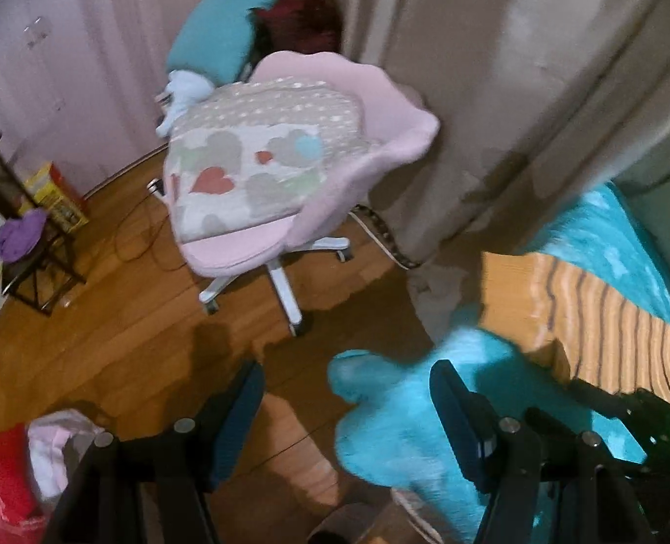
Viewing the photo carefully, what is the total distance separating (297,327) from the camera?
886 millimetres

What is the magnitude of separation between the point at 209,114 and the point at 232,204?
0.29 meters

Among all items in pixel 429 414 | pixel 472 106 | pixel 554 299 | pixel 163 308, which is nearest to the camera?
pixel 429 414

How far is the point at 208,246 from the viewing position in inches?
20.89

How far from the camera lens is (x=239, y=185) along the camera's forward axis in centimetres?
54.7

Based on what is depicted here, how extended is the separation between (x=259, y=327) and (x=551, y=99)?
0.94 meters

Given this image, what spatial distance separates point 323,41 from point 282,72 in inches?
8.15

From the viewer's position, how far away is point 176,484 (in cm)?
4.9

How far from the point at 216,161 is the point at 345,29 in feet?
1.69

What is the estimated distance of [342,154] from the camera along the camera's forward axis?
596mm

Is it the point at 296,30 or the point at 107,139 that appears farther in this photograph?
the point at 107,139

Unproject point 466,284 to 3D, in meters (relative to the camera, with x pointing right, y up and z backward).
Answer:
(0.361, -0.032, -0.776)

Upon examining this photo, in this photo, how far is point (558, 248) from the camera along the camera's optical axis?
0.24 metres

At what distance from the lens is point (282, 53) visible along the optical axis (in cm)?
60.2

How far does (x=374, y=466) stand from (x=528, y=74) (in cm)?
55.6

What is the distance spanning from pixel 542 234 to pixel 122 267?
125.6 centimetres

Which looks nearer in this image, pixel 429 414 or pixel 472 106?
pixel 429 414

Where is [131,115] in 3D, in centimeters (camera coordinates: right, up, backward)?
(-87.3, 67.5, -93.5)

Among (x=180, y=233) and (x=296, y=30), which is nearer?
(x=180, y=233)

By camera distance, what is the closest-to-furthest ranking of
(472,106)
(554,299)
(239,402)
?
(239,402), (554,299), (472,106)

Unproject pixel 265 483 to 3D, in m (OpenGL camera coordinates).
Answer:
(-0.213, -0.620, -0.714)

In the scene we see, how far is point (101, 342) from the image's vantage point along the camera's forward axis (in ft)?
2.71

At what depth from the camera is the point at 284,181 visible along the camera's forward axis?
56.6cm
